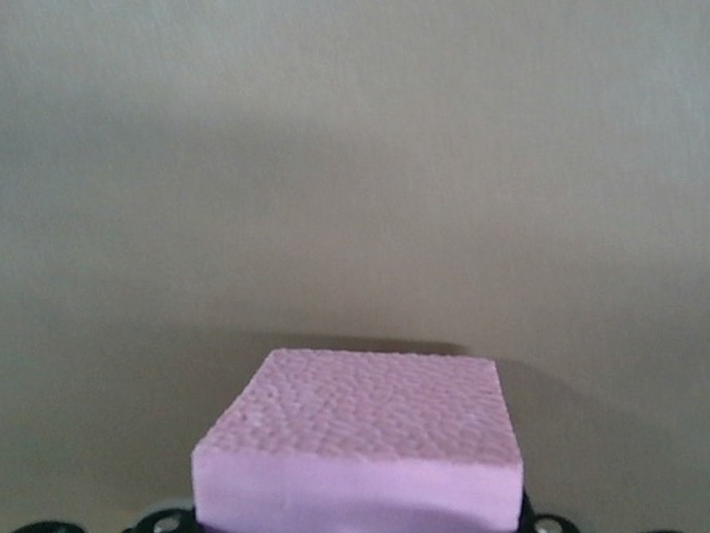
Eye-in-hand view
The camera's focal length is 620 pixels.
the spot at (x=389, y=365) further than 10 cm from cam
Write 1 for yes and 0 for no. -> 1
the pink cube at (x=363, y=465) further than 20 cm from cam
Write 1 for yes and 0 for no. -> 0
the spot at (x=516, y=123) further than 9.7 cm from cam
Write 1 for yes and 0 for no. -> 1
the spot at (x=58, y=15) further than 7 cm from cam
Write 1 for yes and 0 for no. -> 1
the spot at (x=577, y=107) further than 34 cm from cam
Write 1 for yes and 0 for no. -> 0
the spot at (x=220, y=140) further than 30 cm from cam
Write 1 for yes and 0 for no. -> 0
